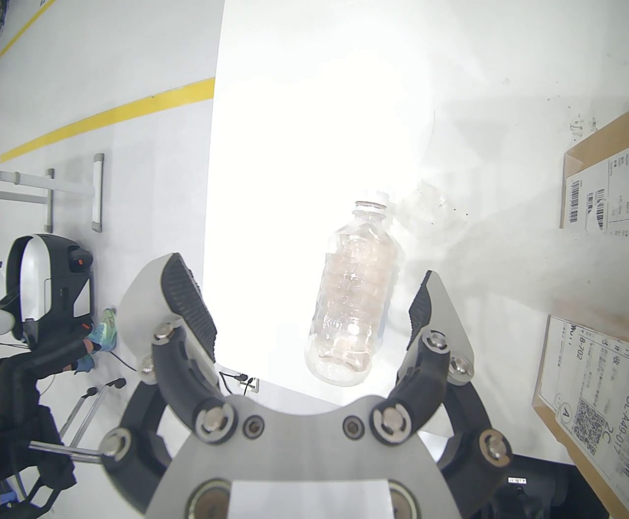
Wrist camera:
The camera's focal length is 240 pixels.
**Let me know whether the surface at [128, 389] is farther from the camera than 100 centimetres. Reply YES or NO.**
YES

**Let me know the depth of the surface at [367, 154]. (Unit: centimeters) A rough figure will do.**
25 centimetres

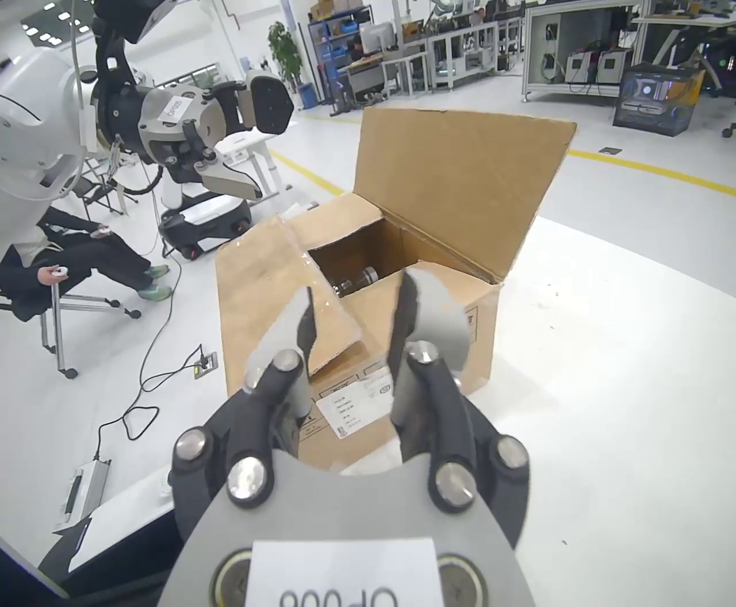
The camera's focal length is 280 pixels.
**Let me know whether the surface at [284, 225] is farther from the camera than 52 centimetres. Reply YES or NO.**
NO

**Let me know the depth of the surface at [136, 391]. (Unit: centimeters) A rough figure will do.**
137 centimetres

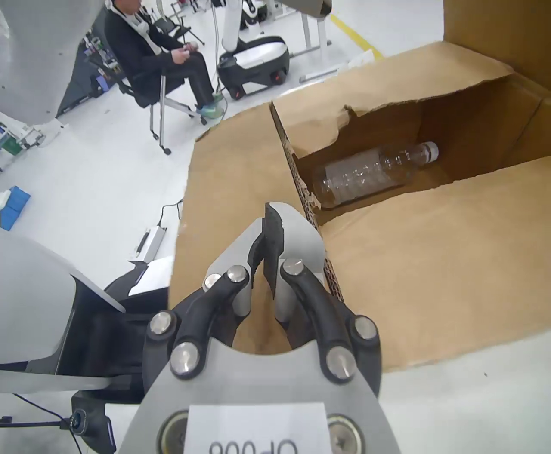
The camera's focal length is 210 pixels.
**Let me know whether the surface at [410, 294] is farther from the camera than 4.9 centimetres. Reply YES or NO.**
YES

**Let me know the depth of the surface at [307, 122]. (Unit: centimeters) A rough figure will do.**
22 centimetres

